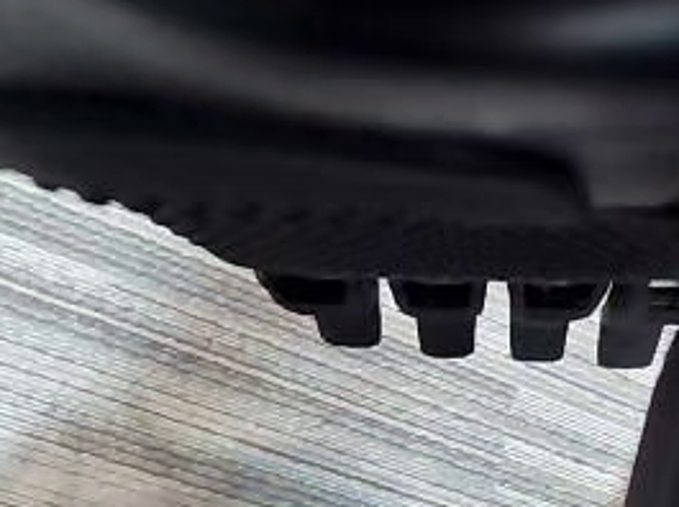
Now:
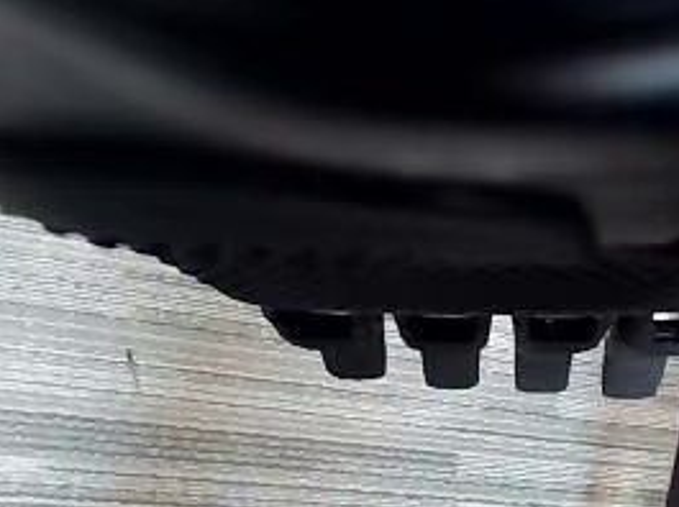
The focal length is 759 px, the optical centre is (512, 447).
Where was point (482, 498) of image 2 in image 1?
[529, 438]
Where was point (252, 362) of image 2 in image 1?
hidden
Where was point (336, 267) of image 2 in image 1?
on the gripper
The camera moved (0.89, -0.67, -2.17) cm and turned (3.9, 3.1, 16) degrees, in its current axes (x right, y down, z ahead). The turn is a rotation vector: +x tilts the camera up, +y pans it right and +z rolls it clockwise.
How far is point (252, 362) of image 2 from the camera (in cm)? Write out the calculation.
In image 1: hidden, so can't triangulate
Estimated depth: about 56.7 cm
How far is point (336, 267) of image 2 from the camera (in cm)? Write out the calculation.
In image 1: it moves with the camera, so can't triangulate
Estimated depth: about 6.9 cm
